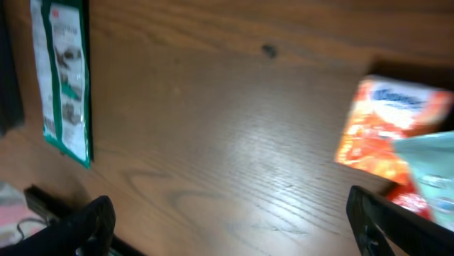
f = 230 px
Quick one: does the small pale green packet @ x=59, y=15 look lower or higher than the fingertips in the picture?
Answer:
The small pale green packet @ x=59, y=15 is higher in the picture.
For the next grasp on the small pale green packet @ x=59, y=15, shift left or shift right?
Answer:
I'm going with left.
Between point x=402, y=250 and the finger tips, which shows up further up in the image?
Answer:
In the image, the finger tips appear further up.
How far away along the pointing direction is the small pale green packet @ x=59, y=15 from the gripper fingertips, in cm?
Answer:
I'd say 29.2 centimetres.
